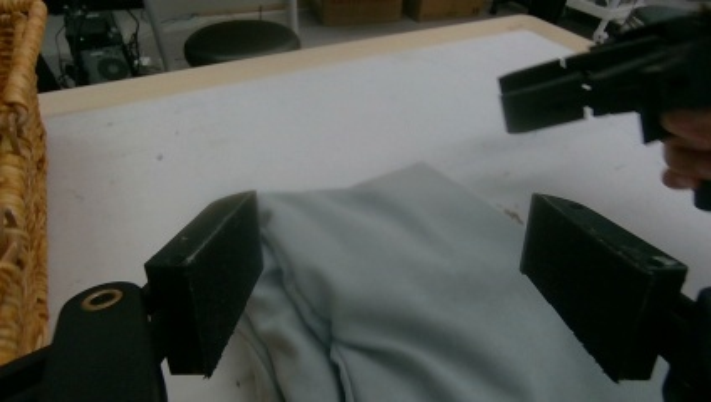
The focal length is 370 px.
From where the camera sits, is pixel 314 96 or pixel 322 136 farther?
pixel 314 96

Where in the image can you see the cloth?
(403, 277)

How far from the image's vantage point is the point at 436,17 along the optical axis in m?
2.369

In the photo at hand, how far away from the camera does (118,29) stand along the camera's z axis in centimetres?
127.2

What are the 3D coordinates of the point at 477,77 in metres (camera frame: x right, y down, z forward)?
(0.136, -0.141, 0.410)

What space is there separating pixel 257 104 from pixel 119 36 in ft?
4.031

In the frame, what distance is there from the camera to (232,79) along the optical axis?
0.391 meters

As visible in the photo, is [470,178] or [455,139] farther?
[455,139]

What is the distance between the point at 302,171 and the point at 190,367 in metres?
0.216

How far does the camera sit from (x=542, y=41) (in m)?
0.505

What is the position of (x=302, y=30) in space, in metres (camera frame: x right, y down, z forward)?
(-0.311, -0.991, 2.094)

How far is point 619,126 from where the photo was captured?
1.170 ft

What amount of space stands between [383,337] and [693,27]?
0.222 m

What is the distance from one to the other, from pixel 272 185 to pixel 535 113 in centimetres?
17.7

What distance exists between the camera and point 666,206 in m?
0.277

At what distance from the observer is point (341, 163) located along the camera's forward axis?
0.288 metres

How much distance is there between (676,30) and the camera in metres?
0.194

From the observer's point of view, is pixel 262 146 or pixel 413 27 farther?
pixel 413 27
